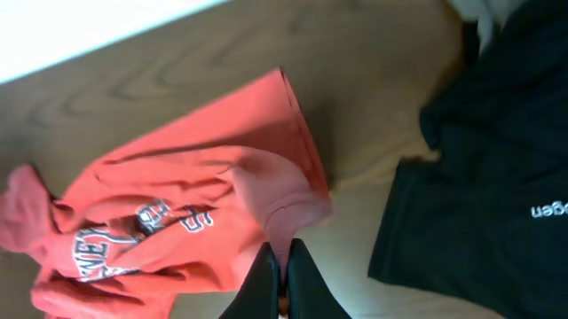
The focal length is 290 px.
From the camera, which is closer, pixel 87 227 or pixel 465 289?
pixel 465 289

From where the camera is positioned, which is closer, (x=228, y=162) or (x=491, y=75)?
(x=491, y=75)

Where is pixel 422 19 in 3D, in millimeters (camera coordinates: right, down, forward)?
(195, -192, 395)

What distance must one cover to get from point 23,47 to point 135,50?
0.190 metres

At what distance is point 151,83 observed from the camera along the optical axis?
494mm

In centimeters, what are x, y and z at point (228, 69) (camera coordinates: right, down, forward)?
(-8.5, -14.2, 46.0)

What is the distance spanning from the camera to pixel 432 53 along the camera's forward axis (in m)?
0.385

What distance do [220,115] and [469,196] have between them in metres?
0.349

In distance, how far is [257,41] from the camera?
45.4 cm

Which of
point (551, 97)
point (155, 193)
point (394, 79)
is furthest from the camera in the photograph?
point (155, 193)

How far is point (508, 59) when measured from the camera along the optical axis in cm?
29.0

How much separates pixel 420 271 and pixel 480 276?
6.3 centimetres

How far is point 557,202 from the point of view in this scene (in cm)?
26.5

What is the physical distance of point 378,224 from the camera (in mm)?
371

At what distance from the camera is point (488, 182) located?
0.995 feet

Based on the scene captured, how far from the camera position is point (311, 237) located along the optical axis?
15.33 inches

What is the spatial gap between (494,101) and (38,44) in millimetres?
693

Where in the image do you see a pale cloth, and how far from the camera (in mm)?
(480,18), 343 mm
